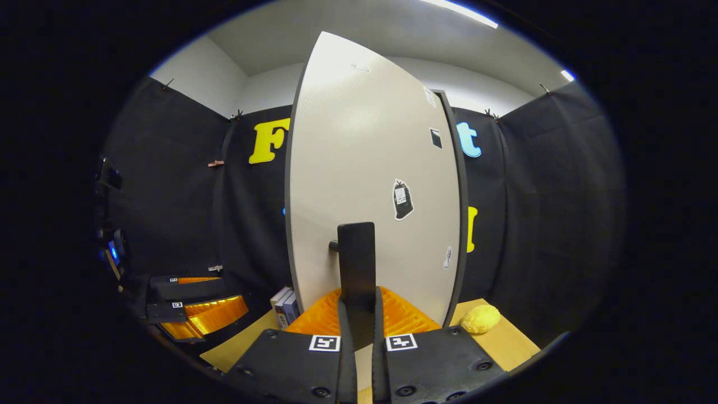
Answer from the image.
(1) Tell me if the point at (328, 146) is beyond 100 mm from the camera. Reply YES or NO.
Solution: YES
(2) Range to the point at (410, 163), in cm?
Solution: 23.2
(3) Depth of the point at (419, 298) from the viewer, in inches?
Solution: 9.4
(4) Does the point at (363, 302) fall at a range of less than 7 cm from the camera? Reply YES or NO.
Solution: NO
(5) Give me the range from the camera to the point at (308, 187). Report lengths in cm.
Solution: 14.2
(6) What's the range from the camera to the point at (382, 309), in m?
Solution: 0.103
